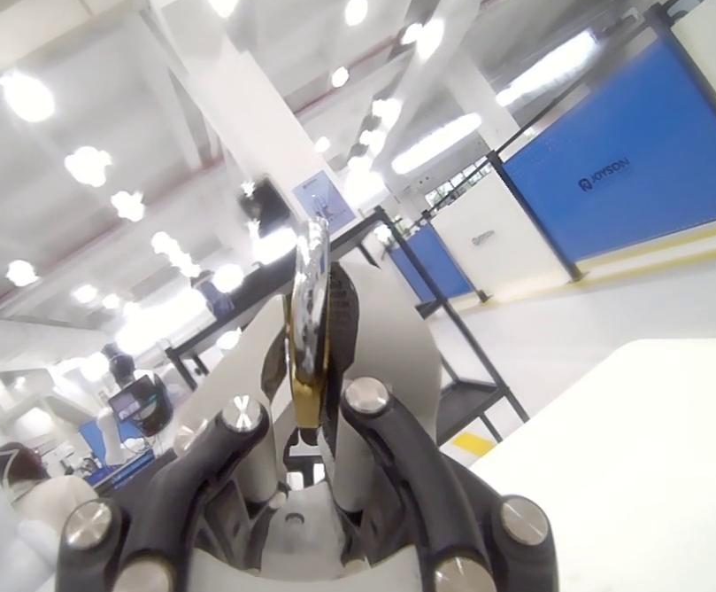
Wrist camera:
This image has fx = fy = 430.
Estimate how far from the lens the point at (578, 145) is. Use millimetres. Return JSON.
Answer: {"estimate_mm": 2461}
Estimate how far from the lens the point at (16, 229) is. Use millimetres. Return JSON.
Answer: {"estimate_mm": 5067}
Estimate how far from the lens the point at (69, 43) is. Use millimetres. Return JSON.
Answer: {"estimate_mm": 3660}
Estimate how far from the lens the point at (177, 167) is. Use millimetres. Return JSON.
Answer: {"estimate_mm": 5886}
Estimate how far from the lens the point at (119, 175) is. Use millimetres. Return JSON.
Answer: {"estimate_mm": 5379}
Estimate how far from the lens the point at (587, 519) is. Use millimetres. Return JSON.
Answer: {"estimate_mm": 428}
